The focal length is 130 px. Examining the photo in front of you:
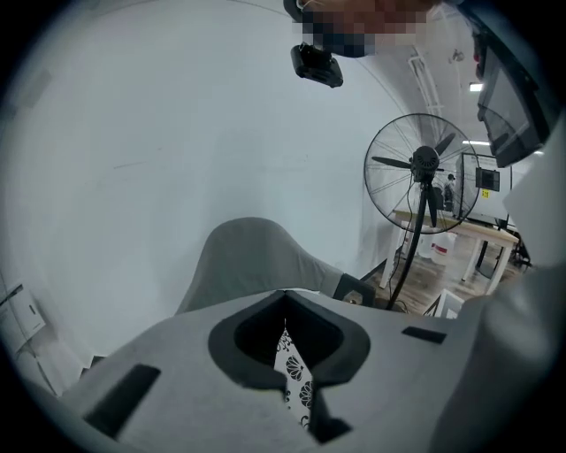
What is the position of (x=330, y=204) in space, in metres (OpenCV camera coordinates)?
(0.262, -0.120, 0.727)

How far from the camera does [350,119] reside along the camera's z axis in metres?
0.703

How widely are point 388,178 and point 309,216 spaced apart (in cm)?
68.2

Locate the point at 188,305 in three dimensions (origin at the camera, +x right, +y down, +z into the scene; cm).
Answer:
(-22.7, 19.1, 25.2)

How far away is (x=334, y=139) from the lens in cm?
66.0

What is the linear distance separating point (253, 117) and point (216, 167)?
25.2 centimetres

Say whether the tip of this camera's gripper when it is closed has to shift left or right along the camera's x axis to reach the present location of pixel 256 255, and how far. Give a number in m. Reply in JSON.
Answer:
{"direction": "left", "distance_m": 0.101}

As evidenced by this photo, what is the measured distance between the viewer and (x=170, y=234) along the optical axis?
37.6 centimetres

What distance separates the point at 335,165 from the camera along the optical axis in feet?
2.290

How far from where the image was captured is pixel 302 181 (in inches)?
23.75

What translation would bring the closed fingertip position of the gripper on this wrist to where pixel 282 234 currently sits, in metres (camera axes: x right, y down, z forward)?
(-0.013, -0.022, 0.366)

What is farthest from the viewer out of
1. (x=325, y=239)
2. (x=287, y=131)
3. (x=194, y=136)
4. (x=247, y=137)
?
(x=325, y=239)

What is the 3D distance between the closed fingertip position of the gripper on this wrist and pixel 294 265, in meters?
0.381

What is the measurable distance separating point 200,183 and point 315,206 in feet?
1.719

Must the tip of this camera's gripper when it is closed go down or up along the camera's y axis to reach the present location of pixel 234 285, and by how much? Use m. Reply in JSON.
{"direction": "down", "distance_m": 0.136}

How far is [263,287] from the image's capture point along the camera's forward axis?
46.2cm

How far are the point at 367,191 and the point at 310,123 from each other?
655mm

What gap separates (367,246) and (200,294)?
120.8 cm

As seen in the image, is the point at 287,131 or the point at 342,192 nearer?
the point at 287,131

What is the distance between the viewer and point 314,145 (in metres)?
0.599

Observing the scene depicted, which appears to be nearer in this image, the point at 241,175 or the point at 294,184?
the point at 241,175

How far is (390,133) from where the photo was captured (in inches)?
26.51

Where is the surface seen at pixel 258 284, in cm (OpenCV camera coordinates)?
(-9.0, 20.9, 45.1)

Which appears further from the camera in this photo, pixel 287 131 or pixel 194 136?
pixel 287 131

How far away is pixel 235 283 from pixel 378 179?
106.5cm

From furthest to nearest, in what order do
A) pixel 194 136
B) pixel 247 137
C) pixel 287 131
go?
1. pixel 287 131
2. pixel 247 137
3. pixel 194 136

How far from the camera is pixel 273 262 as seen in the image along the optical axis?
46.4 centimetres
